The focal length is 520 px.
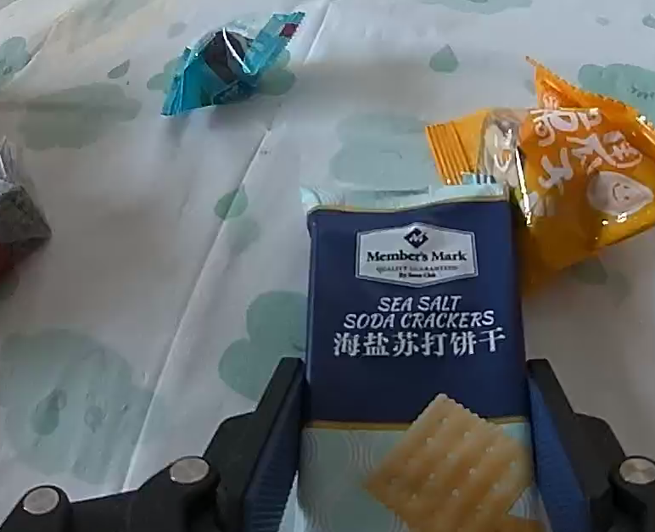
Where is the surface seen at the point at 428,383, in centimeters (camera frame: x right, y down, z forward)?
(2.1, 2.5, 10.8)

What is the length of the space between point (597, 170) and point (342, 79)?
10.9 centimetres

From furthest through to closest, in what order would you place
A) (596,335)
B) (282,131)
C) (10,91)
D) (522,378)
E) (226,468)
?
(10,91), (282,131), (596,335), (522,378), (226,468)

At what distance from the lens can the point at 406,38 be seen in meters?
0.204

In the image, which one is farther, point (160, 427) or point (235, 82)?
point (235, 82)

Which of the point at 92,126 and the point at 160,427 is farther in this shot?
the point at 92,126

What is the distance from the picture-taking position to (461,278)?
119 millimetres

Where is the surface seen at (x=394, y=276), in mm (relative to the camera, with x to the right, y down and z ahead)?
(16, 2, 122)

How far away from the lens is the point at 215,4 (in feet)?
0.791

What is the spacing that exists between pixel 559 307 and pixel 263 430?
86 mm

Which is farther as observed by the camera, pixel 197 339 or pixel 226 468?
pixel 197 339

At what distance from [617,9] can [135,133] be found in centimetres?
23.2

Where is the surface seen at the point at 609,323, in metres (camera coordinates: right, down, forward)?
(0.076, 0.017, 0.126)

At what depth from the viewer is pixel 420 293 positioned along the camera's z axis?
11.9cm

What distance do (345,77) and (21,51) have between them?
8.14 inches

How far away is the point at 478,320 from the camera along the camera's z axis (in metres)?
0.113

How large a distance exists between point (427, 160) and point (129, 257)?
0.102 metres

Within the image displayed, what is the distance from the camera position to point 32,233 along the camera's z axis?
163 mm

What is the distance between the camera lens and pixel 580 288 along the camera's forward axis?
133 millimetres

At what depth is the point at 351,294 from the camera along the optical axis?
0.401 ft

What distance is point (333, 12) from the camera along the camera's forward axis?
0.222 m

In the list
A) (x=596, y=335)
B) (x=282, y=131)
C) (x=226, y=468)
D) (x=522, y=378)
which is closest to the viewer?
(x=226, y=468)

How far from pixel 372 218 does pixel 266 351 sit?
45 mm
